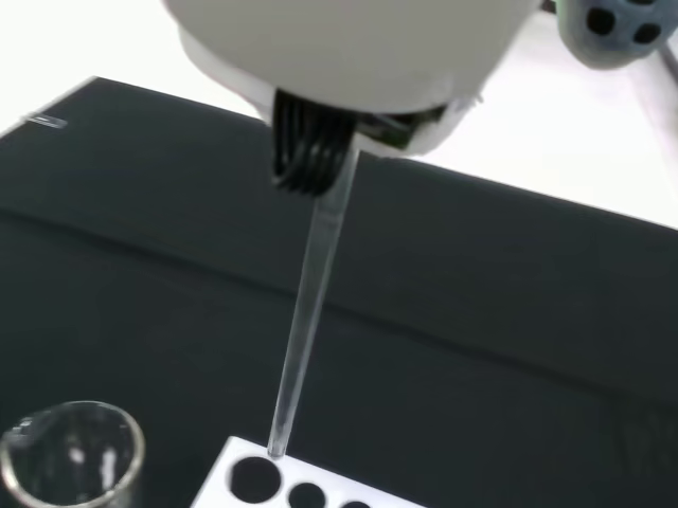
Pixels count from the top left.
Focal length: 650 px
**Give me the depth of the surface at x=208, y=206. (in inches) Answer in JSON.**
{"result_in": 28.1}

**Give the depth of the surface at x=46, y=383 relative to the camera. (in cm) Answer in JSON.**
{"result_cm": 49.3}

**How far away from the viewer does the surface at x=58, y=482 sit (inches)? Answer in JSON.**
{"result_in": 14.9}

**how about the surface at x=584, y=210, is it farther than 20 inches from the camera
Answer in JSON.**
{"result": true}

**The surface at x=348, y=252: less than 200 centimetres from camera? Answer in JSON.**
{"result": true}

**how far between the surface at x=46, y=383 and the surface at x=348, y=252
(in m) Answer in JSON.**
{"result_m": 0.318}

